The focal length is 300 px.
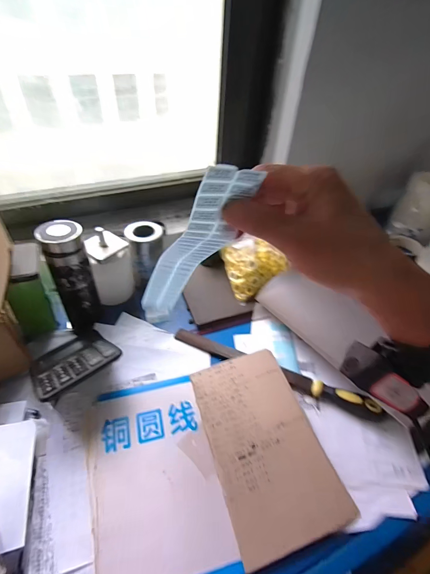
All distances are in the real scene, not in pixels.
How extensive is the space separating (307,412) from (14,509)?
394 millimetres

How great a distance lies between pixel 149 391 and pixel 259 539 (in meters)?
0.24

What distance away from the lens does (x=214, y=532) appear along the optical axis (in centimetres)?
34.9

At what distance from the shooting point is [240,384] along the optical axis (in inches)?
18.84

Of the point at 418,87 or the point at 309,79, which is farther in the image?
the point at 309,79

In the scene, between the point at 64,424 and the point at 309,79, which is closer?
the point at 64,424

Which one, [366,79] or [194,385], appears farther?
[366,79]

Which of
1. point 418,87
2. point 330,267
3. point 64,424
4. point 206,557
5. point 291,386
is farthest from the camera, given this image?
point 418,87

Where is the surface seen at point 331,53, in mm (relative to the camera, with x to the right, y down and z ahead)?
(419, -839, 1076)

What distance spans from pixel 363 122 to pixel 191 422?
1287 mm

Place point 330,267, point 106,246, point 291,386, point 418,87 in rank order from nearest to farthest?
point 330,267 < point 291,386 < point 106,246 < point 418,87

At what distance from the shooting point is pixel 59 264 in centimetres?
47.1

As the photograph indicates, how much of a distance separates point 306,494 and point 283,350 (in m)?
0.22

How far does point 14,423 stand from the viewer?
0.41 m

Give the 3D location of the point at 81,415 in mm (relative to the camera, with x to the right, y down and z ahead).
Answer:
(-201, 192, 448)

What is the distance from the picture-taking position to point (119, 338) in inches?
21.64

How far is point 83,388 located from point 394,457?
474 mm

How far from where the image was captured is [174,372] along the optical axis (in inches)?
19.85

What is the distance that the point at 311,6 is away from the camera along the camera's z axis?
0.54 m

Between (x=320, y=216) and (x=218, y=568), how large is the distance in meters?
0.39

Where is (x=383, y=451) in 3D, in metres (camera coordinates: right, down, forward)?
(0.241, 0.236, 0.428)

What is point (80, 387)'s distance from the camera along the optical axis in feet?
1.56

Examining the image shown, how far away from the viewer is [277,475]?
39.0 cm
